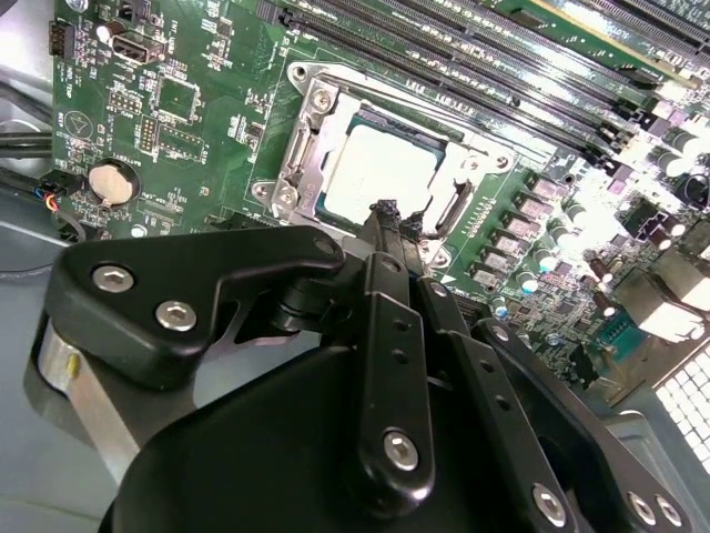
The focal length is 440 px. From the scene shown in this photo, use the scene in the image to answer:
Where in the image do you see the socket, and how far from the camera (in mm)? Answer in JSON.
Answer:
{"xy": [315, 100], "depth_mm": 177}

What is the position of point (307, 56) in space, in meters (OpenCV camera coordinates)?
(-0.018, -0.082, 0.173)

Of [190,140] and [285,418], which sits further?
[190,140]

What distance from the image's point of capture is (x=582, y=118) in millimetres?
178

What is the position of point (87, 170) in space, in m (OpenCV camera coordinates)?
(-0.125, -0.044, 0.206)

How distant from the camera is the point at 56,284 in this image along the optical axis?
0.068 metres

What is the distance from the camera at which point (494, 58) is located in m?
0.168

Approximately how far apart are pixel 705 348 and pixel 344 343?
0.629 ft

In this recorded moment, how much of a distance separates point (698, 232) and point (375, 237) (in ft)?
0.534

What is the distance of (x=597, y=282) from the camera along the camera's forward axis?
224 mm

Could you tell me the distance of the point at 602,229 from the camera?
0.682 ft

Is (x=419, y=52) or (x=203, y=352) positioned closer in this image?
(x=203, y=352)

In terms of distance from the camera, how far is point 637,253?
214mm

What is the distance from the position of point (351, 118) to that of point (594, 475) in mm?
146

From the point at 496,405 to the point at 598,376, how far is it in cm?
18.2

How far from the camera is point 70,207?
21.7 centimetres

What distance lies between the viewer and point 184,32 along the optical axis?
17.1 cm

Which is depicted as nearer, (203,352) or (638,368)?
(203,352)
